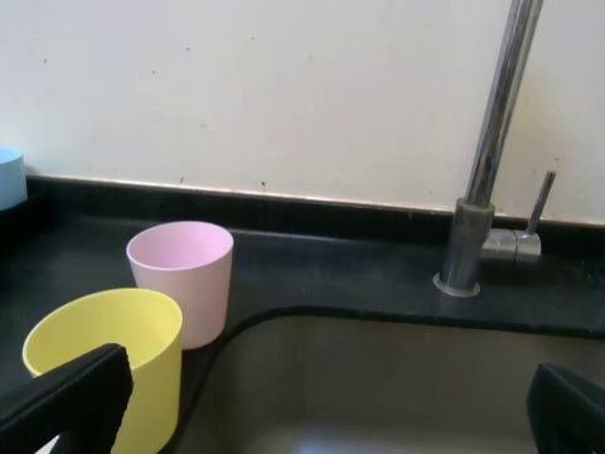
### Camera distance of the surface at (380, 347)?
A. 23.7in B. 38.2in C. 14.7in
C

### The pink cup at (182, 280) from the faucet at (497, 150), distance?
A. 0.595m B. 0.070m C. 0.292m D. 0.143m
C

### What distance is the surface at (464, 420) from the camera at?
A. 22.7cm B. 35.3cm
B

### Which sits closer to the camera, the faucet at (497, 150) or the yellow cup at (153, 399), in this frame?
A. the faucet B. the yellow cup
B

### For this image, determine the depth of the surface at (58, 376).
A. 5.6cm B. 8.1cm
B

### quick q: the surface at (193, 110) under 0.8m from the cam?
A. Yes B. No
A

